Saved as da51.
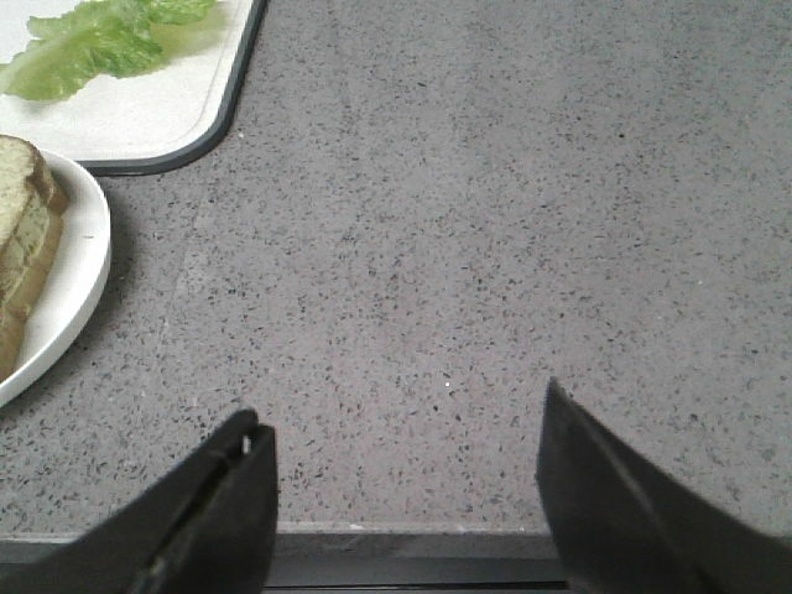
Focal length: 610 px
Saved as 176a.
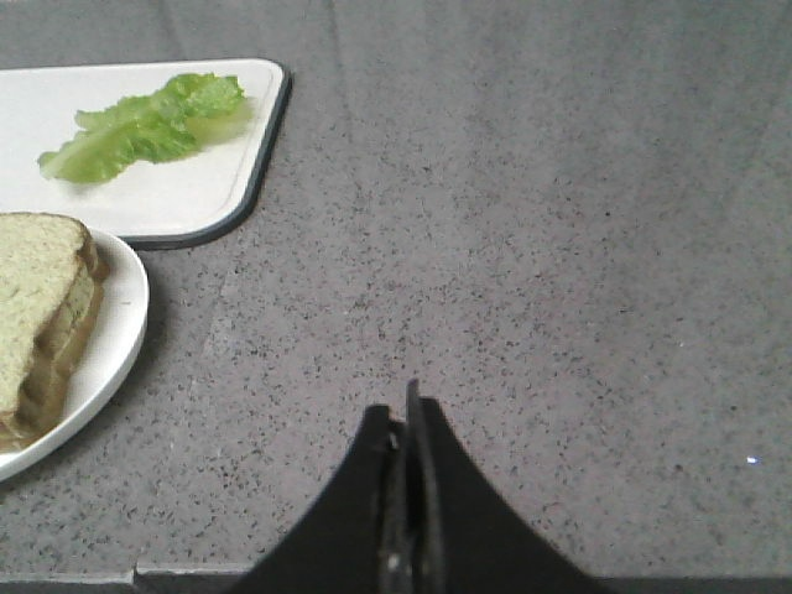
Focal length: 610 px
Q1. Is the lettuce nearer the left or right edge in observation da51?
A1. Left

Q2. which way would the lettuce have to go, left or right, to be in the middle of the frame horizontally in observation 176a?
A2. Right

